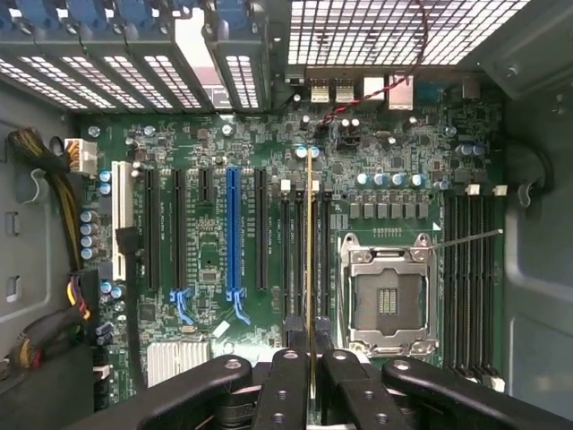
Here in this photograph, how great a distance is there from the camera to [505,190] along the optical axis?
250mm

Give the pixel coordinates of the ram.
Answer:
(310, 233)

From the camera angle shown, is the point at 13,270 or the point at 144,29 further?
the point at 13,270

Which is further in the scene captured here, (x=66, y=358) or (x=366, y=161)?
(x=366, y=161)

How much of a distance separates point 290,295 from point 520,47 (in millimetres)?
207

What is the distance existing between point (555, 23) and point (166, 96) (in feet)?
0.697

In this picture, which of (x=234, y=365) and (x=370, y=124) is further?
(x=370, y=124)

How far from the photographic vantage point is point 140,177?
0.261 metres

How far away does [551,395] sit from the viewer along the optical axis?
22.7cm

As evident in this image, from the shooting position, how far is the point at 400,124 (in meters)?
0.267

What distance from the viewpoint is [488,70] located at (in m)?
0.216

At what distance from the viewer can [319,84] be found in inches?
9.84

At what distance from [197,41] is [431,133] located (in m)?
0.187

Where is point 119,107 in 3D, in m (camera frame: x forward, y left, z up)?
(0.250, 0.119, 0.080)

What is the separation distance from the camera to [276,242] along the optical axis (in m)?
0.266

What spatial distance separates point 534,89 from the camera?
202 millimetres

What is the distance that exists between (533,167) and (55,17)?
0.290 meters

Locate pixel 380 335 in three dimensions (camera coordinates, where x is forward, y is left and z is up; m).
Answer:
(0.264, -0.071, -0.087)
